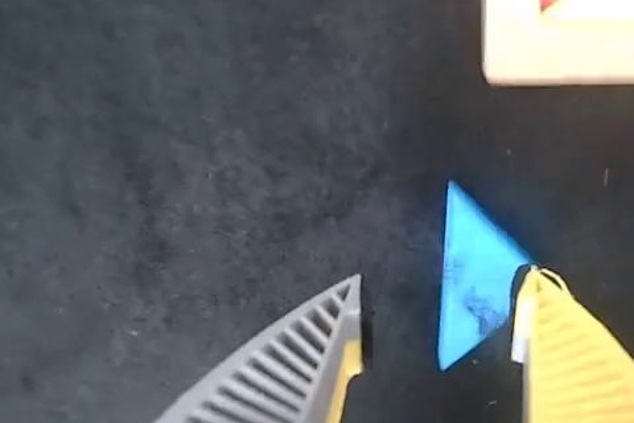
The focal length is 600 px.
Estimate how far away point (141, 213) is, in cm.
14.6
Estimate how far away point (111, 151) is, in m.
0.14
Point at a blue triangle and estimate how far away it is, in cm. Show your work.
Pixel: (472, 265)
Edge pixels: (442, 275), (514, 279)
Size in pixels = √((514 - 442)² + (279 - 275)²) = 72 px
Real size ≈ 1.8 cm
Distance = focal length × real size / size in pixels = 600 × 1.8 / 72 = 15.0 cm
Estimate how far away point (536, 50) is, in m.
0.13
